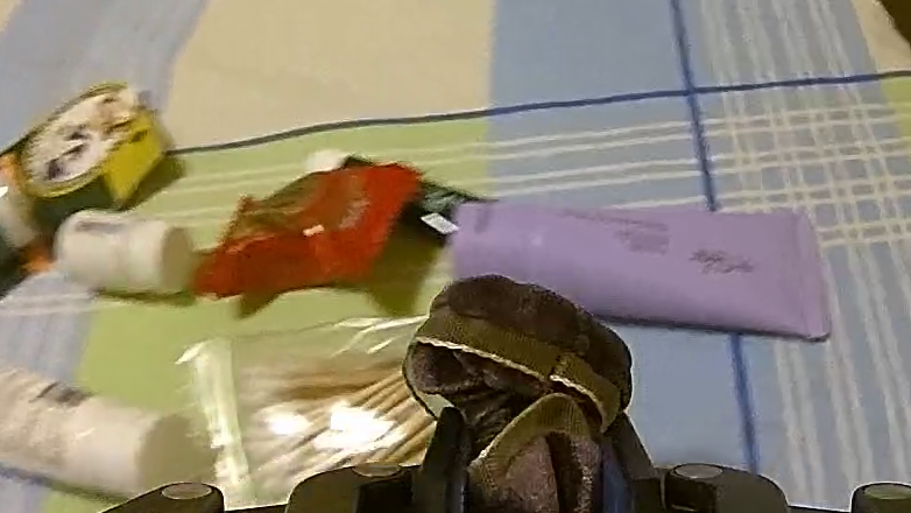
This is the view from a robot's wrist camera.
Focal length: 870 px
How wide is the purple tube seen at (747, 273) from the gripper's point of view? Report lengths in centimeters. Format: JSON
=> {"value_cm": 3.2}
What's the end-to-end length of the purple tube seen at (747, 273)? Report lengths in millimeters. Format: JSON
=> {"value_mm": 109}
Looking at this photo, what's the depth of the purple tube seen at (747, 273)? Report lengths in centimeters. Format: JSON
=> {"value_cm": 24.1}
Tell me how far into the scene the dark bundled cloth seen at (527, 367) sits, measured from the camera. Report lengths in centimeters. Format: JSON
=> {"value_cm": 11.6}
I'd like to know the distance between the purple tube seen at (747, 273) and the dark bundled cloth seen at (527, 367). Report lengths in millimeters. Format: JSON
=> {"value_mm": 141}
